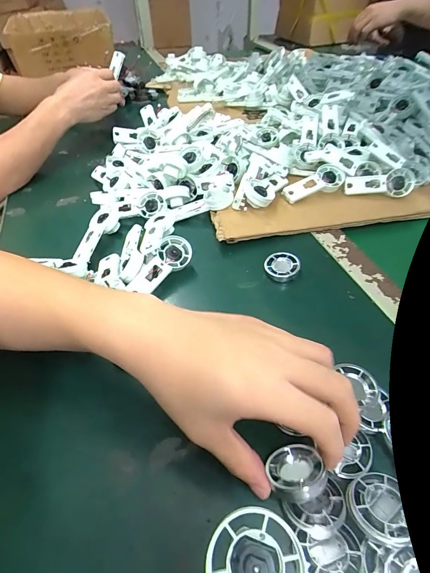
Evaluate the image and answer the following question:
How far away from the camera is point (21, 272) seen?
268 mm

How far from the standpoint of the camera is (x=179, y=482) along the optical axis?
9.09 inches

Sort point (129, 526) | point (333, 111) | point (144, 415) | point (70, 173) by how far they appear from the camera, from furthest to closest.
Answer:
point (70, 173), point (333, 111), point (144, 415), point (129, 526)

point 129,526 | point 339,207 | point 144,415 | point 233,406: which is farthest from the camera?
point 339,207

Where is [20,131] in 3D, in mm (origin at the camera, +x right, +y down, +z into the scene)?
(-309, -247, 516)

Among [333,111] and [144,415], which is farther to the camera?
[333,111]

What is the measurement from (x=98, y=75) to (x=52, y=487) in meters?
0.673

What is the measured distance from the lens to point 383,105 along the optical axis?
556 millimetres

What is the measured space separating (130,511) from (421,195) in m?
0.521

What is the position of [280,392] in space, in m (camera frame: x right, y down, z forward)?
(0.037, 0.060, 0.183)

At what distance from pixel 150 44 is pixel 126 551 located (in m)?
1.669

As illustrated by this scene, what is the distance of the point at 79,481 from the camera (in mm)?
232

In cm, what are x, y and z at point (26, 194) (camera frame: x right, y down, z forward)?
(-31.2, -15.2, 53.7)

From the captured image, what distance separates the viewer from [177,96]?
780mm

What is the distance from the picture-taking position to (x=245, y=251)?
0.409 m

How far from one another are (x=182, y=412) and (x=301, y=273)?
235 mm

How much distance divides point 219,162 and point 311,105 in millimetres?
206

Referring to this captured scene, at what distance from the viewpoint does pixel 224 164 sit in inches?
19.34

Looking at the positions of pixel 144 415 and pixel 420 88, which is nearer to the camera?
pixel 144 415

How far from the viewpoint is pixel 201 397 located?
0.628ft

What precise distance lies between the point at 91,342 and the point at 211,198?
0.285m

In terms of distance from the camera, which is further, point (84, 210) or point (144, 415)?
point (84, 210)

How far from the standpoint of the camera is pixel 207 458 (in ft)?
0.793
